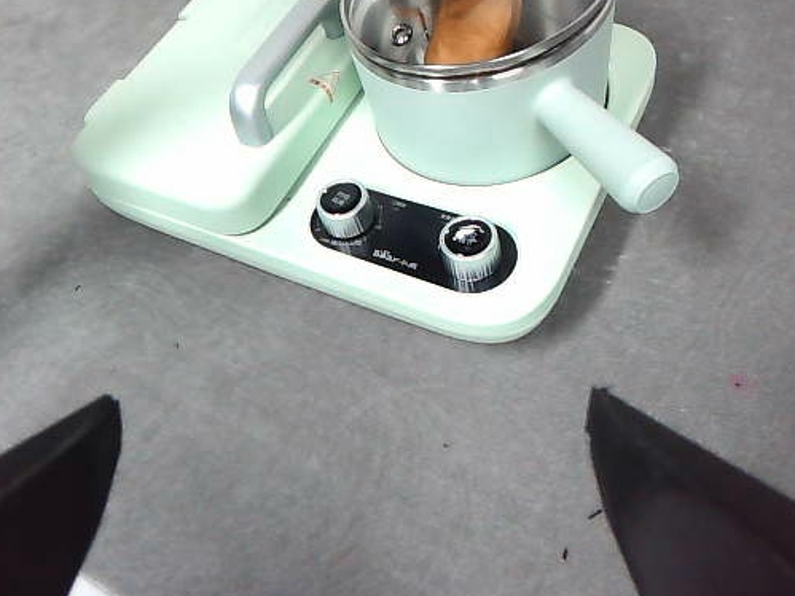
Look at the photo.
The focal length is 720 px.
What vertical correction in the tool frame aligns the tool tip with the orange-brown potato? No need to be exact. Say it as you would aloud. Five centimetres up.
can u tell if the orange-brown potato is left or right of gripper Right.
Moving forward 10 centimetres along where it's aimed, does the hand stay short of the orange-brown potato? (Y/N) Y.
